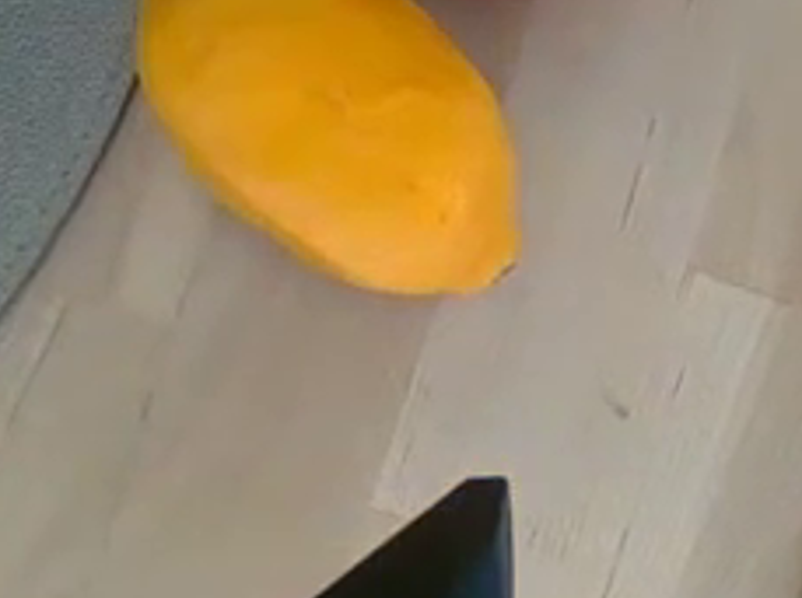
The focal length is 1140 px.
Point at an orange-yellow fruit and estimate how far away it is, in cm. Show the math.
Pixel: (316, 92)
Edges: (231, 209), (426, 14)
Span in pixels = sqrt((426 - 231)**2 + (209 - 14)**2) = 276 px
Physical span ~ 4.7 cm
Depth = focal length * physical span / span in pixels = 1140 * 4.7 / 276 = 19.4 cm
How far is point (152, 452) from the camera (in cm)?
22.5
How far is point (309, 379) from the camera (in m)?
0.230
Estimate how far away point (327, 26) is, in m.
0.188
